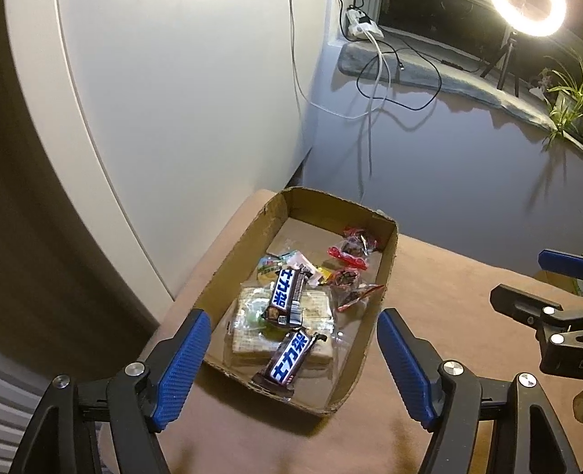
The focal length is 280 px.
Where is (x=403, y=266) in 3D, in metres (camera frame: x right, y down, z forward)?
(0.162, 0.043, 0.379)

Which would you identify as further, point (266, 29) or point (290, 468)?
point (266, 29)

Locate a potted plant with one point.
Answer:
[575, 96]

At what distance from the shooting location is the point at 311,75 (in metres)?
0.574

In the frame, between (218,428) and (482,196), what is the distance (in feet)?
2.773

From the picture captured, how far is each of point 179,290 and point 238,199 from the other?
178 millimetres

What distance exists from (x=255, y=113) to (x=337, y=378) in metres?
0.381

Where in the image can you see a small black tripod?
[505,64]

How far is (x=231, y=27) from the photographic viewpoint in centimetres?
25.2

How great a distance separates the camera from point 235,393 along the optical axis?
0.860ft

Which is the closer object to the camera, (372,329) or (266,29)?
(372,329)

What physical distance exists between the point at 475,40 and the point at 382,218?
131.1 cm

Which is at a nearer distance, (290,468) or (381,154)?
(290,468)

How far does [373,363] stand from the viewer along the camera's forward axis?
290mm

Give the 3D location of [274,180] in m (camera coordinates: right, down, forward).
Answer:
(-0.038, -0.121, 0.594)

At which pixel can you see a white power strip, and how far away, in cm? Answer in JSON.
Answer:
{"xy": [362, 26], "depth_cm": 58.4}

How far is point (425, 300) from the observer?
1.127 ft

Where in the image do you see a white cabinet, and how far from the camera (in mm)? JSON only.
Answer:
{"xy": [186, 72], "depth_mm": 225}

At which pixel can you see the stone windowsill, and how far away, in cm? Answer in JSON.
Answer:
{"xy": [413, 64], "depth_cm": 52.5}

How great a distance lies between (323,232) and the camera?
0.410 metres

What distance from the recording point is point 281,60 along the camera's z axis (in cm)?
40.6

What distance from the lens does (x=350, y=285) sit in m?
0.307
